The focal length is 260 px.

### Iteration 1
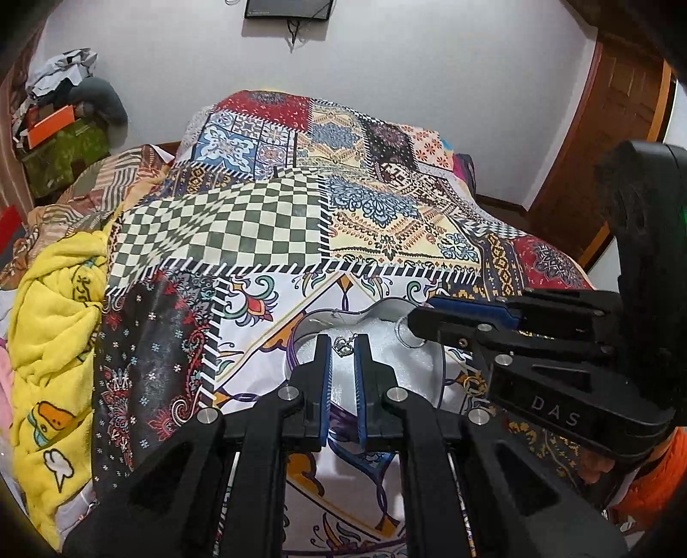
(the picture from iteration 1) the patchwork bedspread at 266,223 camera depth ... 0.231 m

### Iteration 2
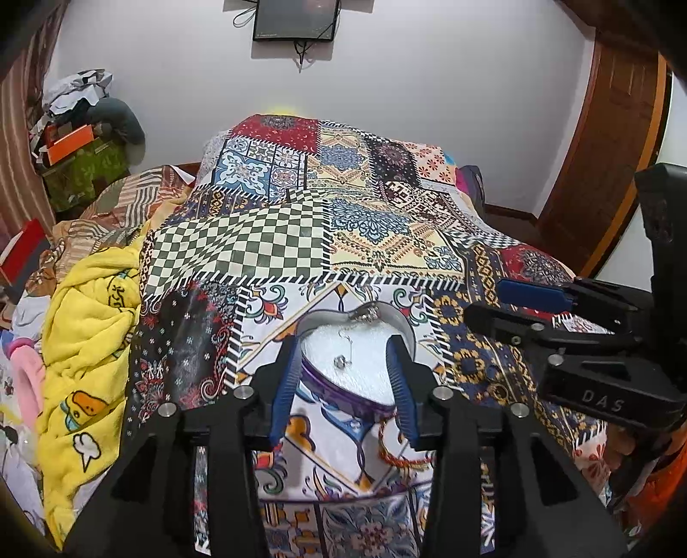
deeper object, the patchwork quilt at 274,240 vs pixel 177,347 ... The patchwork quilt at 274,240
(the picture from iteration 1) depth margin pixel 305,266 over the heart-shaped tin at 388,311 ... 0.034 m
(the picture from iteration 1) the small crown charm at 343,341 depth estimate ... 0.165 m

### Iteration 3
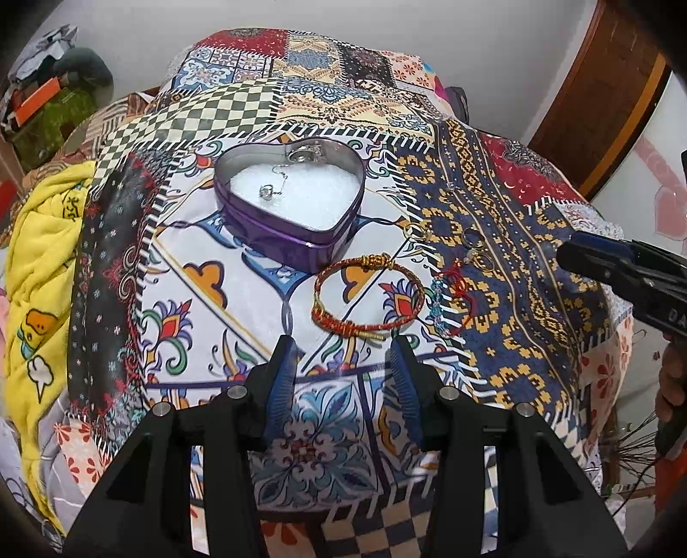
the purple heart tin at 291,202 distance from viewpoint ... 0.144 m
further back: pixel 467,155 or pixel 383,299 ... Pixel 467,155
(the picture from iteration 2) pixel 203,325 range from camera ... 0.227 m

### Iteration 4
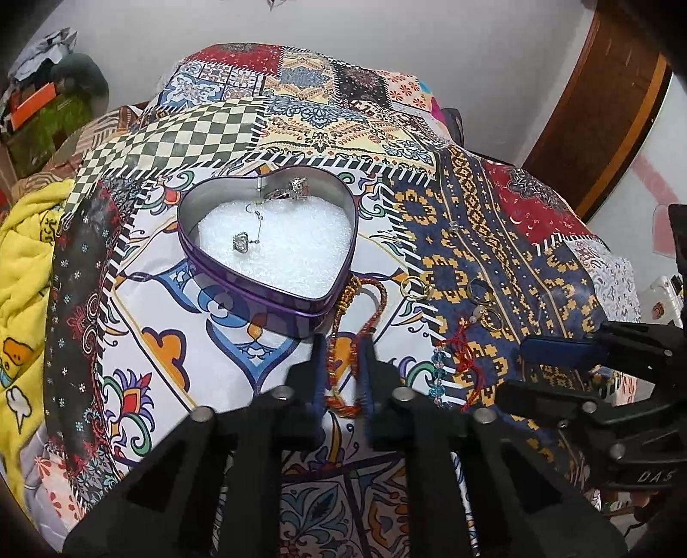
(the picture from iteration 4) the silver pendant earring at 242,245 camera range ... 0.120 m
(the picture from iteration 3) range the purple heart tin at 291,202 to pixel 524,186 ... 0.272 m
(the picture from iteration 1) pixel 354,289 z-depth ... 0.215 m
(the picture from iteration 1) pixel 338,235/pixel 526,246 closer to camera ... Pixel 338,235
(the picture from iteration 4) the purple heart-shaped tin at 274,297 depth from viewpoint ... 0.104 m
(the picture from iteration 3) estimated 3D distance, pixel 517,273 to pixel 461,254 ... 0.055 m
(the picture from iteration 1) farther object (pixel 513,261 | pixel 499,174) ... Pixel 499,174
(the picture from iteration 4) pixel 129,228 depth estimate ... 0.134 m
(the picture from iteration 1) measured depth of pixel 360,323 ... 0.179 m
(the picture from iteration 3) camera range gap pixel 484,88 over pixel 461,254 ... 1.071 m
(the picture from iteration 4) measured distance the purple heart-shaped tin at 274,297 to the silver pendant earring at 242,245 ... 0.035 m
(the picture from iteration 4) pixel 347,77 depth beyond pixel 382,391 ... 0.444 m
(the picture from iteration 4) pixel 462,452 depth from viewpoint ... 0.063 m
